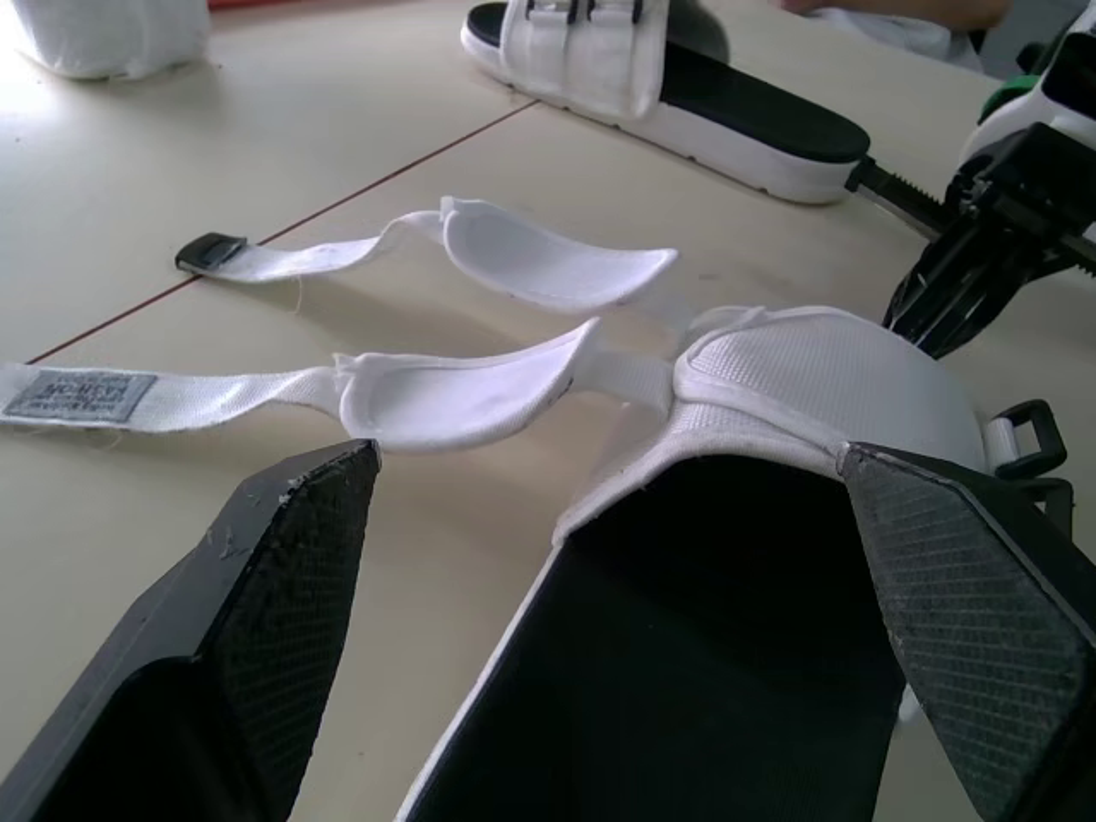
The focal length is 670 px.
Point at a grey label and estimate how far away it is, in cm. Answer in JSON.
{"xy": [59, 394], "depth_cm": 19.9}
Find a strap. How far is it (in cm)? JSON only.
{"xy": [591, 59], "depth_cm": 39.0}
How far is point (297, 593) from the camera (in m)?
0.071
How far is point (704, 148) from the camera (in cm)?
38.4
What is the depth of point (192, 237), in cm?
26.5
